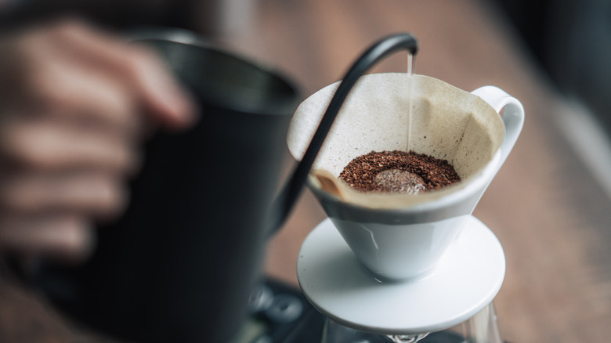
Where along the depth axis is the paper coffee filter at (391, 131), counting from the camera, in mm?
453 millimeters

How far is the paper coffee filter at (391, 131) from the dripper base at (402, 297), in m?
0.087 meters

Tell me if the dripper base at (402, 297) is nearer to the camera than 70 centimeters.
yes

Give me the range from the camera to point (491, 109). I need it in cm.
42.0 centimeters

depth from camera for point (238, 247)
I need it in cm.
48.3 centimeters

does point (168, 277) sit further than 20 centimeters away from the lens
yes

